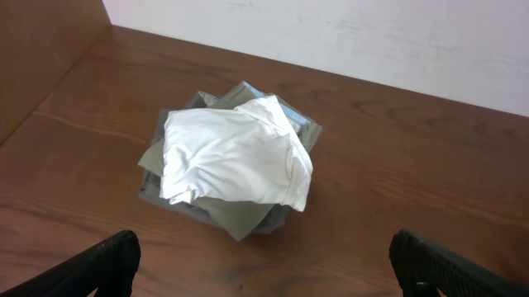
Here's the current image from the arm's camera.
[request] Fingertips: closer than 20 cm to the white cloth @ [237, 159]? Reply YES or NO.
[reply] NO
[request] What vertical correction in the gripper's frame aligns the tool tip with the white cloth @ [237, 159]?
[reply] down: 14.6 cm
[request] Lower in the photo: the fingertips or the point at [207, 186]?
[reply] the fingertips
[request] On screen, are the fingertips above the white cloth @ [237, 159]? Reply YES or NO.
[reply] NO
